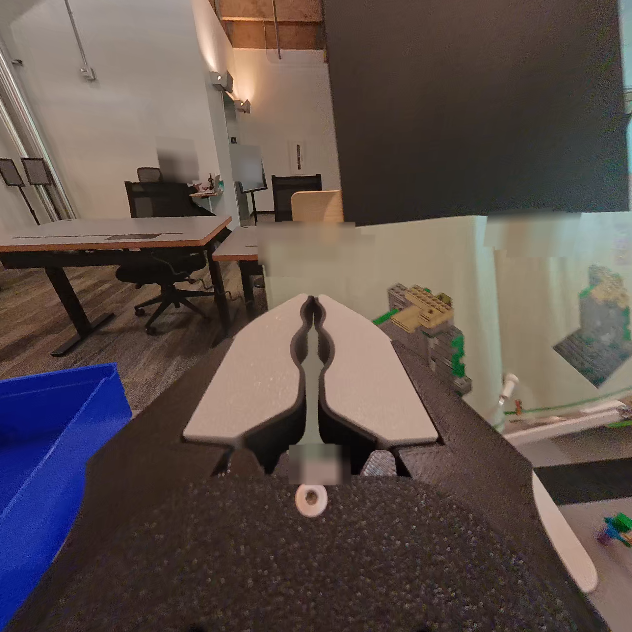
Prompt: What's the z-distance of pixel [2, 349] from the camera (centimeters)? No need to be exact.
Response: The depth is 182cm.

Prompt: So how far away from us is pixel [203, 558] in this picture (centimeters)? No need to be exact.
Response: About 4cm from the camera.

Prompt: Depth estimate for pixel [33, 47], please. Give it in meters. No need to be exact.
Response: 3.07m, roughly.

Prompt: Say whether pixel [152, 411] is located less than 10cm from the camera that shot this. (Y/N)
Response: Y

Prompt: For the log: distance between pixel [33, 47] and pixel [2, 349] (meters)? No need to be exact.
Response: About 3.73m apart.

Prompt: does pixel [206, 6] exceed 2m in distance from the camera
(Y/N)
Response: Y

